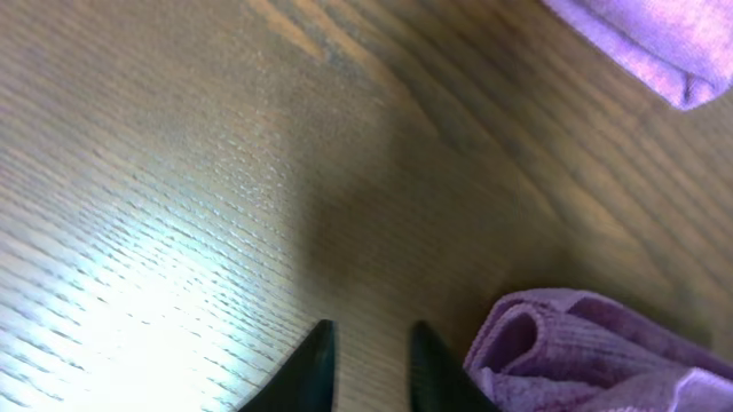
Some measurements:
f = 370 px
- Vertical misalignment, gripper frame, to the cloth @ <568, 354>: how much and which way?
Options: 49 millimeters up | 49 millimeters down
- 49 millimeters down
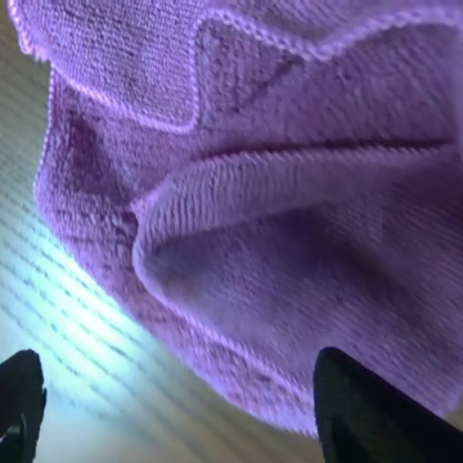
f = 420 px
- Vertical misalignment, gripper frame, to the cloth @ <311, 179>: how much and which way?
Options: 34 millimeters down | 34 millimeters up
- 34 millimeters up
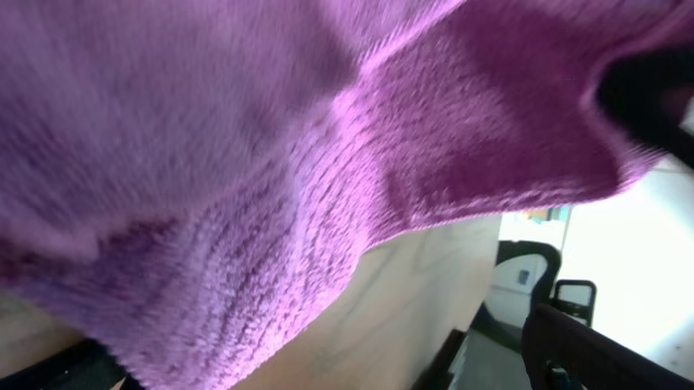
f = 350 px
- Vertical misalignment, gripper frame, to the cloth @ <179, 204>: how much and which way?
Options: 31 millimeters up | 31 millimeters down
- 31 millimeters up
